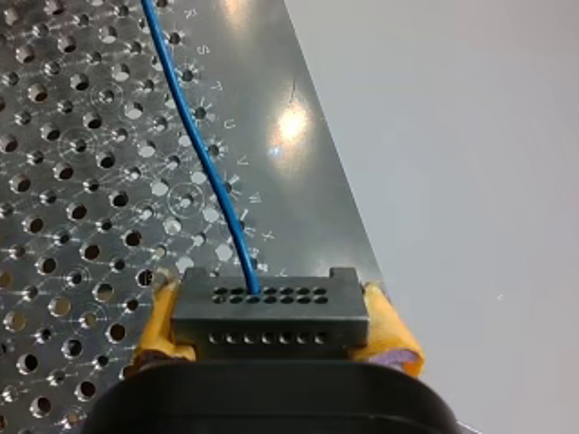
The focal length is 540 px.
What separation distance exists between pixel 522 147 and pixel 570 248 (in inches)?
2.53

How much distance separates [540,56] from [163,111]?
22.7cm

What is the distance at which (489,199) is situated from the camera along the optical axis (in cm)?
31.5

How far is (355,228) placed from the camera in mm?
279

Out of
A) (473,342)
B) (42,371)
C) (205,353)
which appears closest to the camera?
(205,353)

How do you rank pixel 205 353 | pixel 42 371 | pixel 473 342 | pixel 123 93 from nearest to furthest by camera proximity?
1. pixel 205 353
2. pixel 42 371
3. pixel 123 93
4. pixel 473 342

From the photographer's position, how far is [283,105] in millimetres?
281

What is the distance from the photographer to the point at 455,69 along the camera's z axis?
1.059 feet

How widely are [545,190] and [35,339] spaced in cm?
28.4

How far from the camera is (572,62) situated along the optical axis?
34.3 cm

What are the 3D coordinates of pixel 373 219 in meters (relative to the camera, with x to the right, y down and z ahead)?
(0.045, 0.002, 0.297)

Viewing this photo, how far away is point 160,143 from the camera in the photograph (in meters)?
0.26

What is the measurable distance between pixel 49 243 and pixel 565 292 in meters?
0.28

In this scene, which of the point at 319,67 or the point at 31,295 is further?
the point at 319,67

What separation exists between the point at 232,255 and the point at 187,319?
150 millimetres

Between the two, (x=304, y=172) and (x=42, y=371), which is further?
(x=304, y=172)

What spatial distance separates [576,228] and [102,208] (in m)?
0.26

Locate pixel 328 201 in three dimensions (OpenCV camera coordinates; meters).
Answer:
(0.020, -0.008, 0.278)

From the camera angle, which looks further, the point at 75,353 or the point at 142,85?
the point at 142,85

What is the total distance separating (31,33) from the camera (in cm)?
26.0

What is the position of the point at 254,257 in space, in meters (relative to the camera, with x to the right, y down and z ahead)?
(-0.017, 0.020, 0.266)

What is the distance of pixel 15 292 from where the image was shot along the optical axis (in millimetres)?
241

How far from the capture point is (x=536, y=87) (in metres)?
0.33
